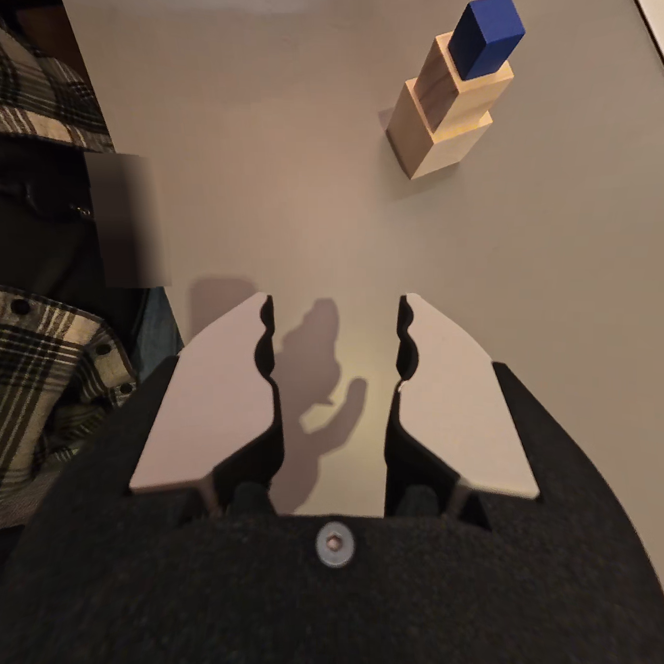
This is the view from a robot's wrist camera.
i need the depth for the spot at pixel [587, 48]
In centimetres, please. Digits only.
30.1

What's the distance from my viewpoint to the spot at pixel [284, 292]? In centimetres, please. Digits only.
25.9

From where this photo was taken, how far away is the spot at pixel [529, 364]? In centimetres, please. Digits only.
27.5

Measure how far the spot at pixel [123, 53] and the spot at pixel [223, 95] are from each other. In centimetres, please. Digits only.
8.4

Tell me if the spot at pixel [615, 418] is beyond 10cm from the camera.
yes

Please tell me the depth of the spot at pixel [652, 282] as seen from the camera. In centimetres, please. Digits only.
29.2

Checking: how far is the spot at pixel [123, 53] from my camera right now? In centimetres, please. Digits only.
25.8

